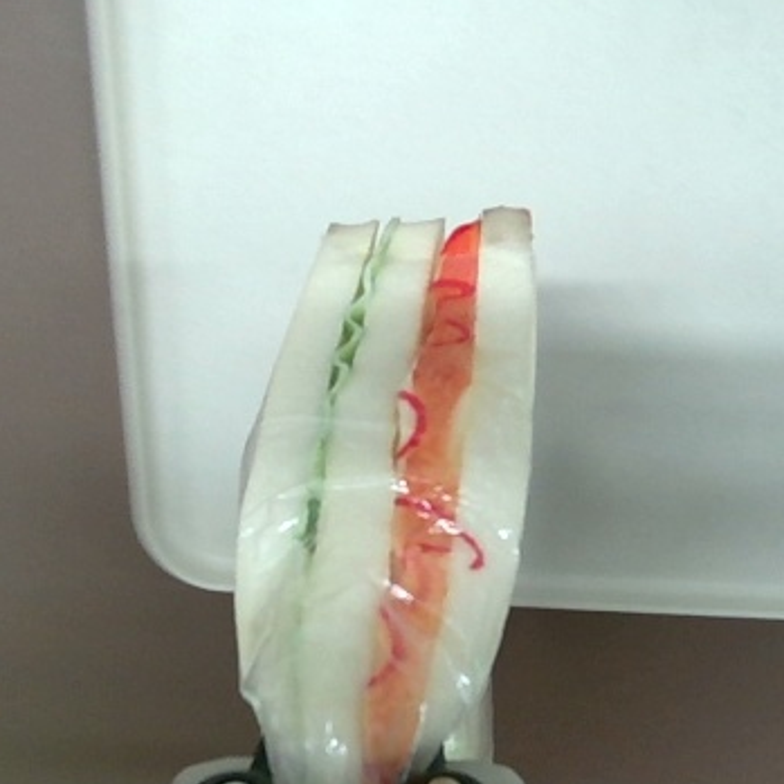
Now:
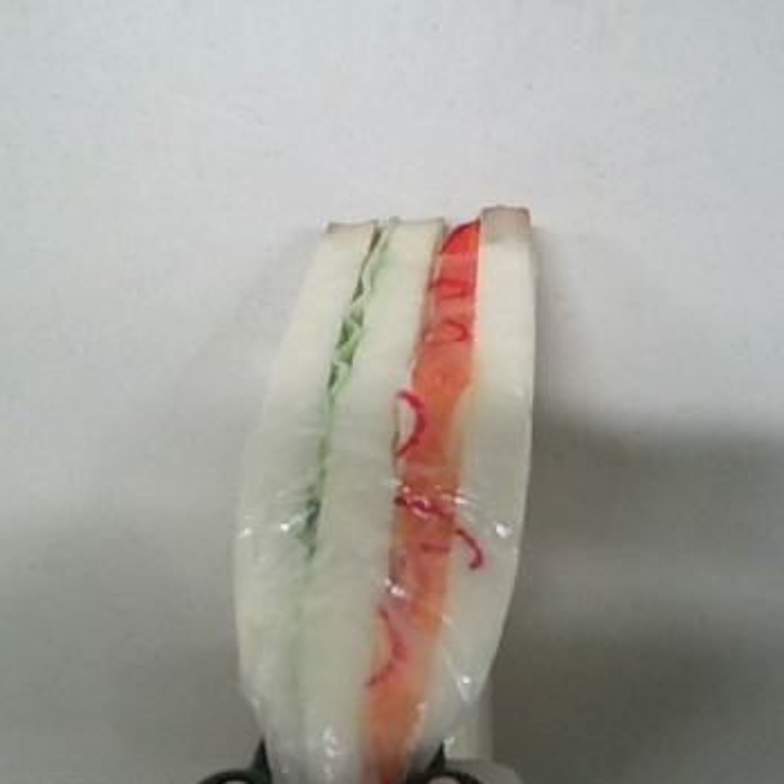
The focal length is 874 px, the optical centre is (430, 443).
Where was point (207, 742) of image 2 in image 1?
hidden
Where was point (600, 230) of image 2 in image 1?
[740, 151]
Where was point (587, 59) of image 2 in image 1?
[733, 37]
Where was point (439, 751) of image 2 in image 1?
on the gripper
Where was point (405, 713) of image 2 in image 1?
moved
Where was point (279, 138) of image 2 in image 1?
[528, 100]
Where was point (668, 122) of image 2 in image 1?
out of view
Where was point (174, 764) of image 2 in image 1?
hidden
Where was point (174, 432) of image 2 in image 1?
hidden
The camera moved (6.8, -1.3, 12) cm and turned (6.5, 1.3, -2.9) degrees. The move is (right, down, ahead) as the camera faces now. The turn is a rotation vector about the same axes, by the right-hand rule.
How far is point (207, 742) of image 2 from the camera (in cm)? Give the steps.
Match in image 1: hidden, so can't triangulate
Depth ≈ 24.0 cm
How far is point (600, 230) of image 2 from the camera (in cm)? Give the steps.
Match in image 1: (740, 151)
Lens distortion: small
Corrected for the turn = (740, 151) rotated by (-6.5, -1.3, 2.9) degrees = (720, 274)
Disparity in x = 720 - 600 = 120 px
Pixels from centre = 720 - 430 = 290 px
Depth = (focal length * move right - pixels from centre * move ahead) / disparity = (874 * 6.8 - 290 * 12) / 120 = (5943.2 - 3480) / 120 = 2463.2 / 120 = 20.5 cm
